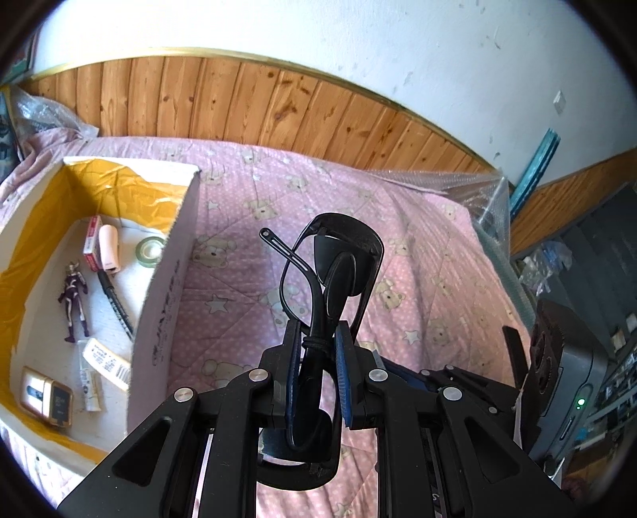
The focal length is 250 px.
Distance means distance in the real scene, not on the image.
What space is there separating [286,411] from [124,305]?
0.882 ft

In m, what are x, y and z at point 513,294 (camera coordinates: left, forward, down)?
(-0.626, 0.588, 0.096)

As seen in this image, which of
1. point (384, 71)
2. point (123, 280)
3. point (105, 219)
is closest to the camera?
point (123, 280)

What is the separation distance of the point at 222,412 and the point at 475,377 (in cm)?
18.1

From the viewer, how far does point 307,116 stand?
0.525 m

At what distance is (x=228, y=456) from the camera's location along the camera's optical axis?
4.4 centimetres

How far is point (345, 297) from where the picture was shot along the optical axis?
0.119m

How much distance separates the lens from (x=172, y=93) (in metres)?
0.389

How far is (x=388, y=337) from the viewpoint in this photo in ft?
1.106

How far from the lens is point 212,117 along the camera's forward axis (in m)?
0.471

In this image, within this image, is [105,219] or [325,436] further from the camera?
[105,219]

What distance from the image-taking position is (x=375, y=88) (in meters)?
0.483

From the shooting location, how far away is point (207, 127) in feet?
1.599

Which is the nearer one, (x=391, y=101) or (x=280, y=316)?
(x=280, y=316)

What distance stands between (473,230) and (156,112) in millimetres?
964

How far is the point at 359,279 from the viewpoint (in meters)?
0.126

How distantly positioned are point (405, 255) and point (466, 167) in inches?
21.43

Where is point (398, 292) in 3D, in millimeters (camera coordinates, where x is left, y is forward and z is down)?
(-141, 399, 47)

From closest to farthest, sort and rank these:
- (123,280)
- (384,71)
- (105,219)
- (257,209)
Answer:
1. (123,280)
2. (105,219)
3. (257,209)
4. (384,71)

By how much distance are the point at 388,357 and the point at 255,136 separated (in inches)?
22.00

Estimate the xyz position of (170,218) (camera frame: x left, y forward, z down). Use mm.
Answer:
(195, 286, -62)

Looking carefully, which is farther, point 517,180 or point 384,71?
point 517,180

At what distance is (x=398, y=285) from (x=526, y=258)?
166.9 cm
